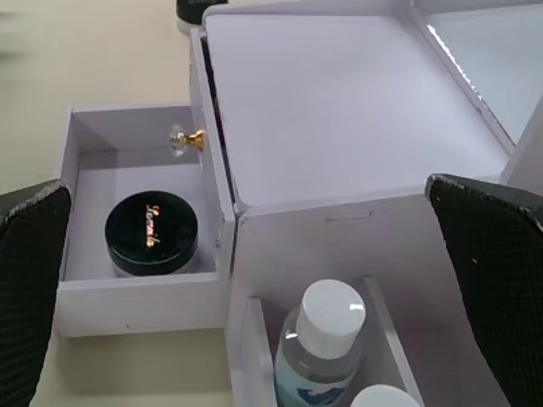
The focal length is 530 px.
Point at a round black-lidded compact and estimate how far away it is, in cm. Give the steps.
Location: (152, 230)
Opposite edges: (105, 233), (196, 233)
Apparent span = 196 − 105 = 91 px
True span ≈ 5.1 cm
Distance from the camera = focal length × true span ÷ apparent span = 530 × 5.1 ÷ 91 = 29.7 cm
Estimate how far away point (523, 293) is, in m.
0.07
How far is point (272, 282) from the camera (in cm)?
24.4
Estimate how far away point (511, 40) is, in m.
0.31
